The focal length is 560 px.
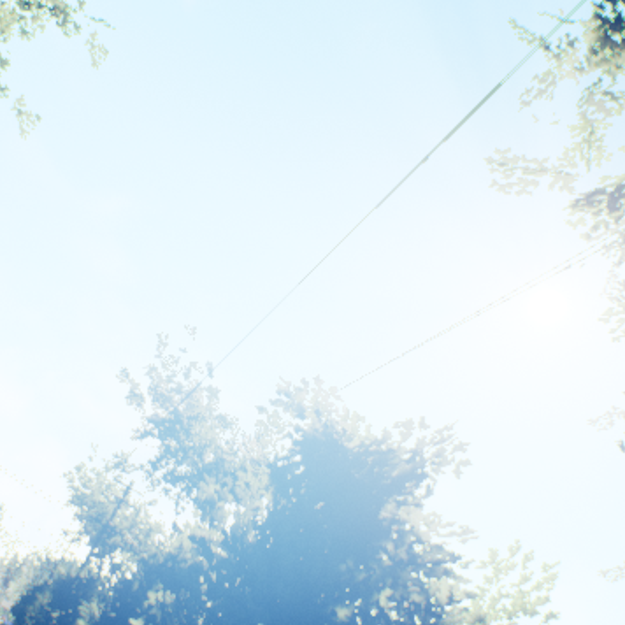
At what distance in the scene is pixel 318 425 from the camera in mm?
6646

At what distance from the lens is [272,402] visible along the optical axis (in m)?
6.87

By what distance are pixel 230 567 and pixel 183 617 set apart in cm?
113

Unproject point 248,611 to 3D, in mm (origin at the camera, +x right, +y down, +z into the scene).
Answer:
(-743, 3348, 5954)

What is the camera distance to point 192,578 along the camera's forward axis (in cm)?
516

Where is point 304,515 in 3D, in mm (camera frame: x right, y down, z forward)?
(-129, 2268, 6096)

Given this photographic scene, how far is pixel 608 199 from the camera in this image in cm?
872

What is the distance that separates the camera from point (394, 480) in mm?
6883

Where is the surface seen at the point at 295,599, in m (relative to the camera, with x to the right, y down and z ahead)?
(-0.21, 3.04, 5.72)

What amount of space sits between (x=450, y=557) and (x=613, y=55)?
615cm

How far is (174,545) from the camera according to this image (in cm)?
1259

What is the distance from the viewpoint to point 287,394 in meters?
6.61

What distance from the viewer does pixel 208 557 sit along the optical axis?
5.25 meters

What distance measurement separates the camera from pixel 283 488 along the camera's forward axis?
5.97 metres
